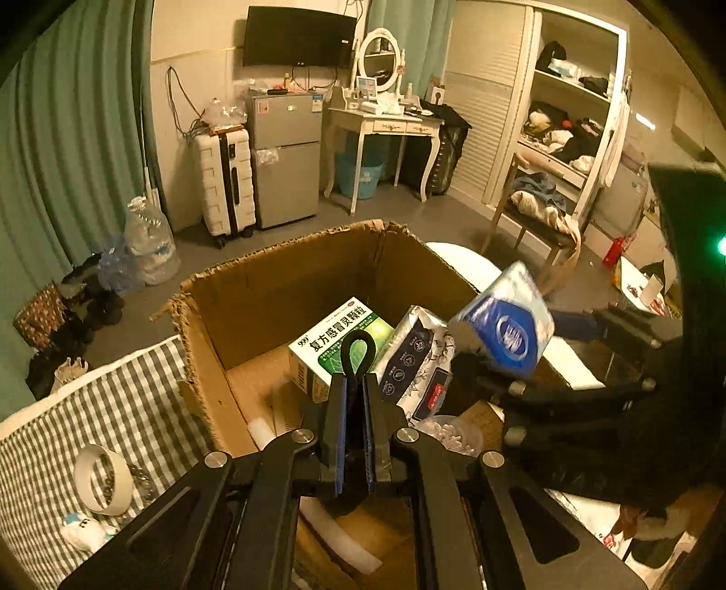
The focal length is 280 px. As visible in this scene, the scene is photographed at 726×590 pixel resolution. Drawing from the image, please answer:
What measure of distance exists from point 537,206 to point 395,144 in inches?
54.38

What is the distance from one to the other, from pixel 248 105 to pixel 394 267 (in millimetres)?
1375

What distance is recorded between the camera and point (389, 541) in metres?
0.195

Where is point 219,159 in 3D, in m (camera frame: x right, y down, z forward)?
(-0.635, -0.732, 1.093)

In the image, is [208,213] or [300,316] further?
[208,213]

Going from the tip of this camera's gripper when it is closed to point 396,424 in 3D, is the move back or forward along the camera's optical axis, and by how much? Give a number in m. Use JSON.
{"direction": "back", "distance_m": 0.045}

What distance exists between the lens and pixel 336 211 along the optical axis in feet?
5.939

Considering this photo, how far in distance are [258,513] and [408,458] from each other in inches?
1.70

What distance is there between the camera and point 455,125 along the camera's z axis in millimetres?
1676

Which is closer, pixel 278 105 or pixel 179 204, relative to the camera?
pixel 278 105

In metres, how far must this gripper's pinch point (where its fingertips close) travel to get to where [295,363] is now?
0.132

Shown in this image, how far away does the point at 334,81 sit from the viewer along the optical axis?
55.61 inches

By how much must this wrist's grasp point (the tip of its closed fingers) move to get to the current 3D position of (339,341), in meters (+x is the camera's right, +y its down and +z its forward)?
(-0.010, -0.007, 0.121)

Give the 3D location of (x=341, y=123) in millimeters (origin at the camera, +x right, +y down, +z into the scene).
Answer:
(-63, -1182, 1473)

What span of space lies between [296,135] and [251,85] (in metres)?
0.467

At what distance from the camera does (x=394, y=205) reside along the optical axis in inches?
77.09

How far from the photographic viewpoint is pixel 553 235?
104.0 centimetres

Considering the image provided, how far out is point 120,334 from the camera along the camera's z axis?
953mm

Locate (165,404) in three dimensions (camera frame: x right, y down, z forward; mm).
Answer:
(-217, 108, 261)

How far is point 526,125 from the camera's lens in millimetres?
1541

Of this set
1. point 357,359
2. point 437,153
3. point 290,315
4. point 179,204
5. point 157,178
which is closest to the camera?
point 357,359

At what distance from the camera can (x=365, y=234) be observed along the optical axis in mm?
271

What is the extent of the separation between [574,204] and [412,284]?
2.081 m

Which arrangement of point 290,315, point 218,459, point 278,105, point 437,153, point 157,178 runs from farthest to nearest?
point 437,153, point 157,178, point 278,105, point 290,315, point 218,459

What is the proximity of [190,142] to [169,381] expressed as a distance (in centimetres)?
154.7

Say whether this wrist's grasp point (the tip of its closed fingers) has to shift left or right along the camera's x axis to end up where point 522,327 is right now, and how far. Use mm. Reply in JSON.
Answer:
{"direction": "right", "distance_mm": 90}

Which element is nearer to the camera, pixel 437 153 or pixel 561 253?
pixel 561 253
